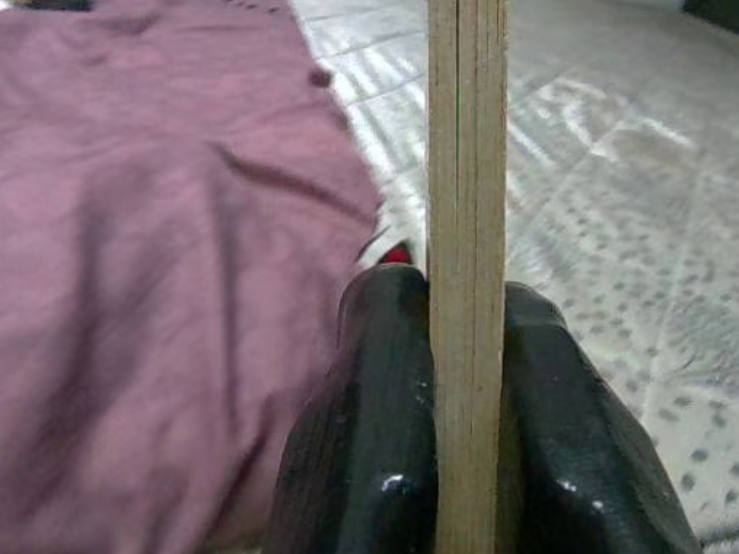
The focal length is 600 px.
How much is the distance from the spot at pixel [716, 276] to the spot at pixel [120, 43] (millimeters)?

Best guess: 422 millimeters.

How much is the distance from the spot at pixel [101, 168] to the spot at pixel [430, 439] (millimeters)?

Best guess: 152 millimeters.

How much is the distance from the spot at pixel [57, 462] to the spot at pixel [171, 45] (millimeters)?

Best guess: 357 millimeters.

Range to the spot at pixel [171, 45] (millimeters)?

Approximately 422 millimeters.

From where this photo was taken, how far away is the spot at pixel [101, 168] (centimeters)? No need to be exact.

Looks like 18 centimeters.

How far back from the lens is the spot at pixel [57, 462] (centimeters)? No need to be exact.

The camera is 14 centimeters from the spot at pixel [57, 462].

